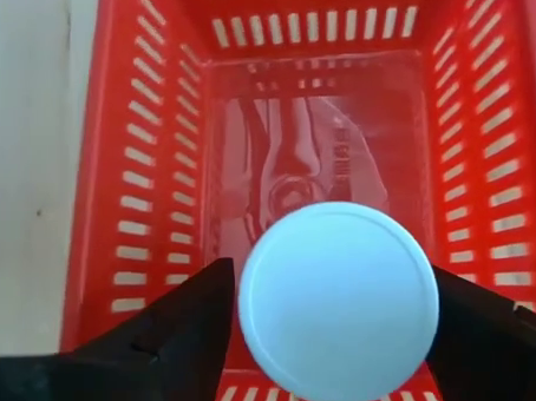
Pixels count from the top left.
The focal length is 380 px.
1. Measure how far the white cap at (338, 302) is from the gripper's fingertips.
The separation between the fingertips and the white cap at (338, 302) measures 3.9 cm.
